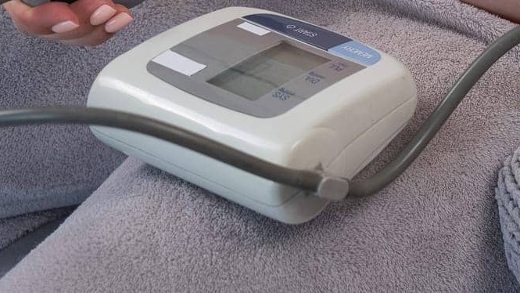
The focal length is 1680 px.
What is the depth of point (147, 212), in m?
0.732
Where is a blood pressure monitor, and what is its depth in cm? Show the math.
Location: (257, 102)
Edges: (92, 92), (413, 112)
Size in pixels = sqrt((413 - 92)^2 + (112 - 92)^2) = 322 px
Physical size: about 14.0 cm
Depth = focal length * physical size / size in pixels = 1680 * 14.0 / 322 = 73.0 cm
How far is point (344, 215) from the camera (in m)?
0.742
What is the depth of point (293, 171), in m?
0.690
